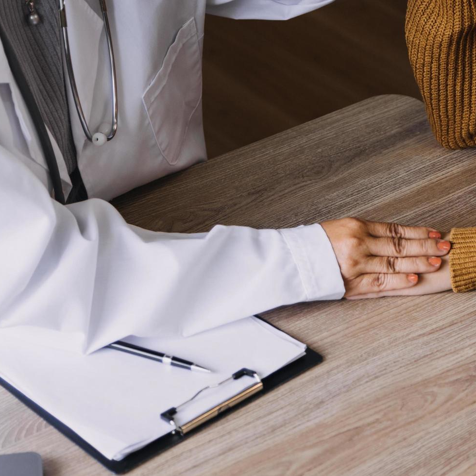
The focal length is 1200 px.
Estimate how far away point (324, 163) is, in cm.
142.7
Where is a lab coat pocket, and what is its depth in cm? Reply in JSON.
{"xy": [175, 92], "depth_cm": 145.0}
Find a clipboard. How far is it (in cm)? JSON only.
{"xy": [164, 415], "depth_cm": 107.6}
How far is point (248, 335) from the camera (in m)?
1.174
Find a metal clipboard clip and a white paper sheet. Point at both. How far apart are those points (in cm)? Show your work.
Metal clipboard clip: pixel (215, 408), depth ~ 108.3 cm
White paper sheet: pixel (119, 377), depth ~ 112.2 cm
Offset across the image ~ 9.6 cm
Depth offset = 112.2 - 108.3 = 3.9 cm
Straight-line distance = sqrt(offset across the image**2 + depth offset**2) = sqrt(9.6**2 + 3.9**2) = 10.4 cm
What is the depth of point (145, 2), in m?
1.372
